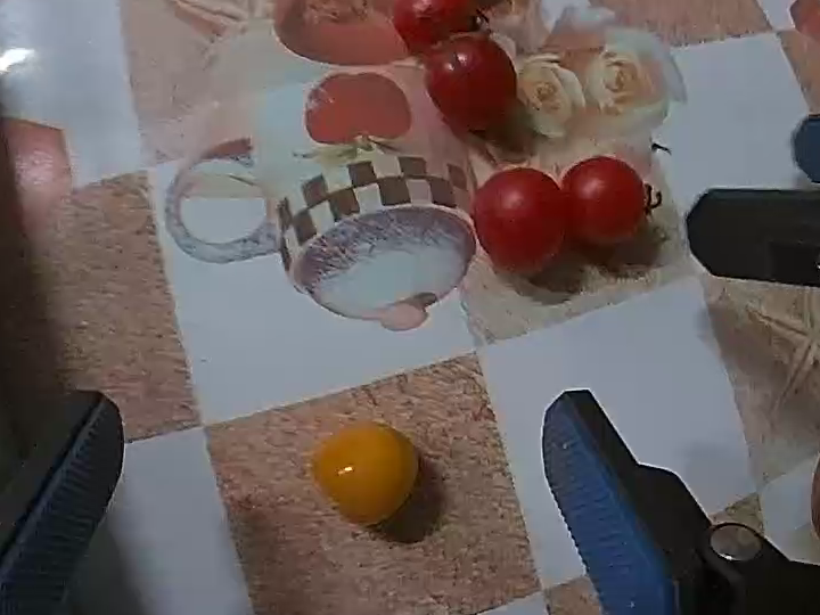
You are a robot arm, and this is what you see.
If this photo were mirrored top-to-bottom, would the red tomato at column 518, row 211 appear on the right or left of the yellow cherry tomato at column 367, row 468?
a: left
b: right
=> b
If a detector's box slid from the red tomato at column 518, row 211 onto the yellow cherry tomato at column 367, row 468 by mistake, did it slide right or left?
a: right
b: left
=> b
